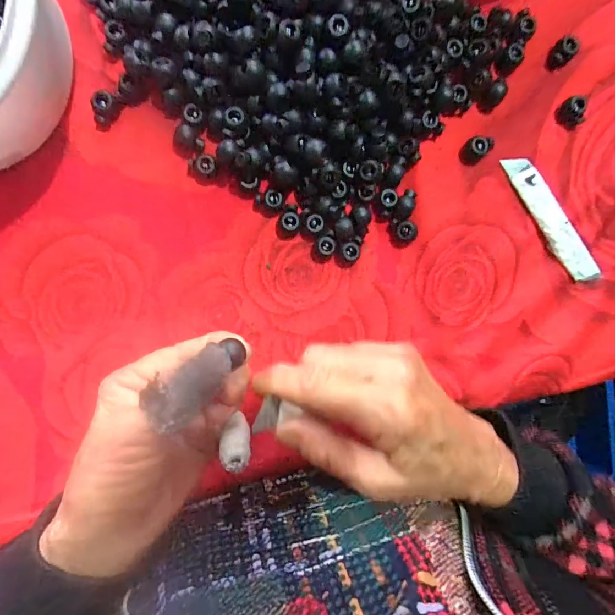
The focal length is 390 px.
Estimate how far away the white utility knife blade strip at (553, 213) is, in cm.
27.3
